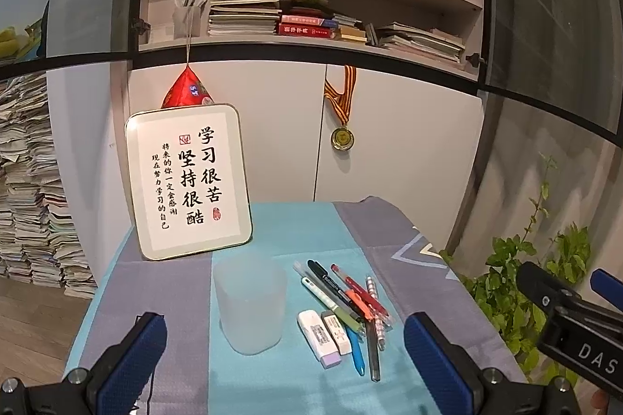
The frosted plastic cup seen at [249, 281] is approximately 6.7 cm in width.
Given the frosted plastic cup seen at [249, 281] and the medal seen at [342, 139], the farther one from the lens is the medal.
